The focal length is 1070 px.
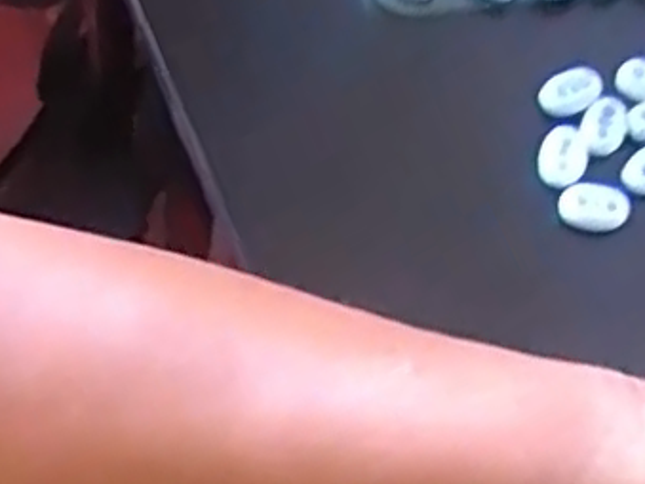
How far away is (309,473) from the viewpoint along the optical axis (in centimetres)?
25.2

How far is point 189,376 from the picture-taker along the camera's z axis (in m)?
0.26

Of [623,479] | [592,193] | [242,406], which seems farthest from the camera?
[592,193]

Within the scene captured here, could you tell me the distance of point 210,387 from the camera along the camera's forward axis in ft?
0.84

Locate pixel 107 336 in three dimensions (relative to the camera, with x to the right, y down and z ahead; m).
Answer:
(-0.055, 0.024, 0.269)

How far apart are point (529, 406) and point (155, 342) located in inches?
3.66

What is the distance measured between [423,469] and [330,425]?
2.4 centimetres

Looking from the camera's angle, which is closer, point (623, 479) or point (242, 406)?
point (623, 479)

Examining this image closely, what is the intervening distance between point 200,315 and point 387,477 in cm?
6.4

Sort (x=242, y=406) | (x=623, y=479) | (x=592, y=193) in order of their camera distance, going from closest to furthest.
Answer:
(x=623, y=479) → (x=242, y=406) → (x=592, y=193)

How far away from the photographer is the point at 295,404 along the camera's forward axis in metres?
0.25

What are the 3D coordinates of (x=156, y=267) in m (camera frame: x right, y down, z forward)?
(-0.045, 0.007, 0.285)

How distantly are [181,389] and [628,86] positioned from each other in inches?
8.89

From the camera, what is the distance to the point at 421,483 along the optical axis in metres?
0.24

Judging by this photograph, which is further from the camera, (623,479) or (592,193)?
(592,193)

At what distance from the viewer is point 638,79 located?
16.00 inches

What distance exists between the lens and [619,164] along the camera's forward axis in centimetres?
39.0

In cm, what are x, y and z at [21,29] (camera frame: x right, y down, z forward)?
(-33.7, -23.7, 119.7)

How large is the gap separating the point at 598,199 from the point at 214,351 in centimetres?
17.1

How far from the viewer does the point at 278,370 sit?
0.26 meters

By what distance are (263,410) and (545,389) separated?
0.07 m

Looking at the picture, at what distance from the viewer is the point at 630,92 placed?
40.3cm
